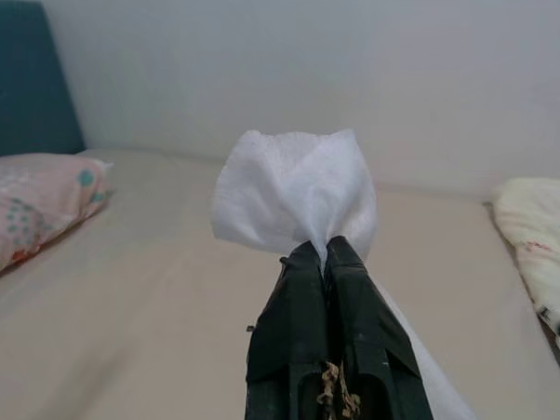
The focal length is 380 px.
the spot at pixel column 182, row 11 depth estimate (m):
0.918
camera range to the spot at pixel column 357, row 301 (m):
0.072
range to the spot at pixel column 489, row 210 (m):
0.843
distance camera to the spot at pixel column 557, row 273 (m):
0.596
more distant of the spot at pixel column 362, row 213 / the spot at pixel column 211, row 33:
spot at pixel column 211, row 33
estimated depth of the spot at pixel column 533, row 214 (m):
0.738
